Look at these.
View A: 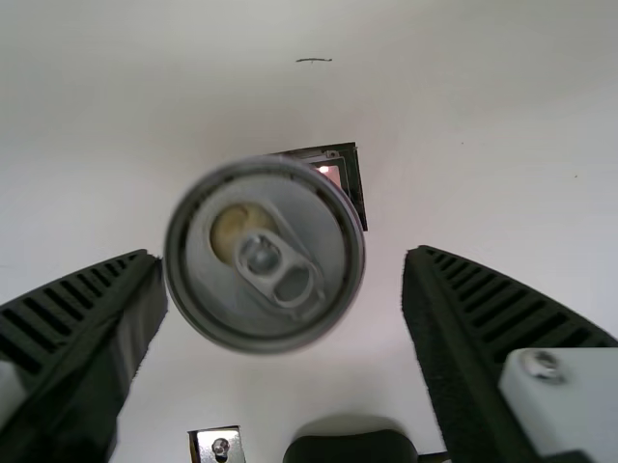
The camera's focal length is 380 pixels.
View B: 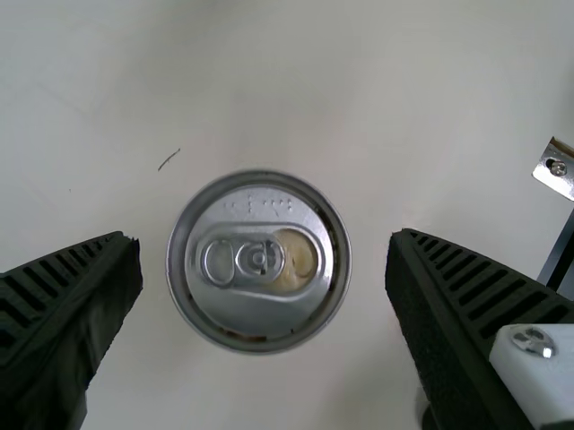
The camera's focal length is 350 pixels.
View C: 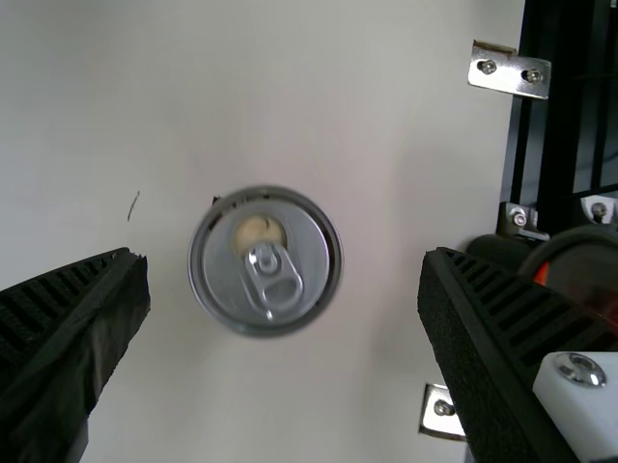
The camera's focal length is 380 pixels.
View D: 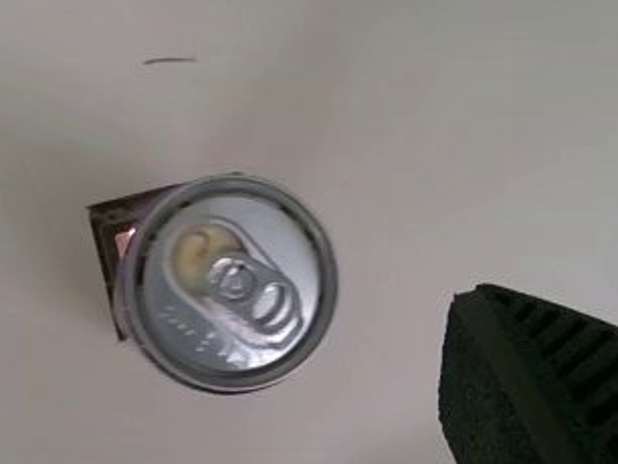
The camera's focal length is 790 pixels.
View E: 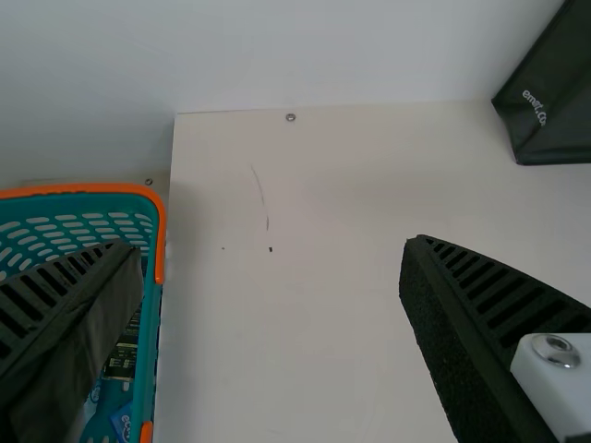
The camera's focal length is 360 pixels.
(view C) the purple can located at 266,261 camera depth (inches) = 5.2
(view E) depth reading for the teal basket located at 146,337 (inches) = 13.1
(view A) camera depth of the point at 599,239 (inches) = 9.6
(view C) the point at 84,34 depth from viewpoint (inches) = 11.0
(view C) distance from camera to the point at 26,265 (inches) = 10.5
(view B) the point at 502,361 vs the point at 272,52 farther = point at 272,52
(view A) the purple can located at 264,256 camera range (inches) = 4.0
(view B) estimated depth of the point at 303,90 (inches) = 10.8
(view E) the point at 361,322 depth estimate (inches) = 16.0
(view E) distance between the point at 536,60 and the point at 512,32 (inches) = 2.0
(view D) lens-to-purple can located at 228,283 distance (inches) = 7.7
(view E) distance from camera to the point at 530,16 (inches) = 17.4
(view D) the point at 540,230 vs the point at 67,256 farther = point at 540,230
